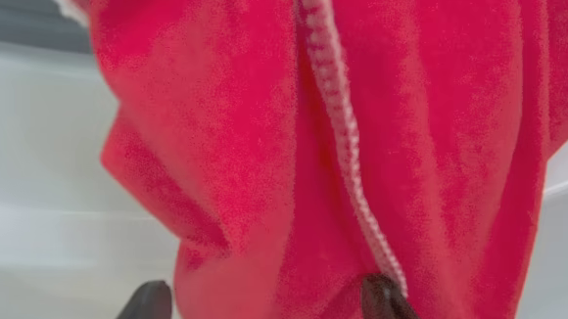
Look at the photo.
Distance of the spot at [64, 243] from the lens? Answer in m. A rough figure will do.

0.16

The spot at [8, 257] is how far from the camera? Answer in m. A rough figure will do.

0.15

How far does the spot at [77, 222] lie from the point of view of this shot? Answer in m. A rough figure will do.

0.16

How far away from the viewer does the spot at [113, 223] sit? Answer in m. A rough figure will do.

0.17

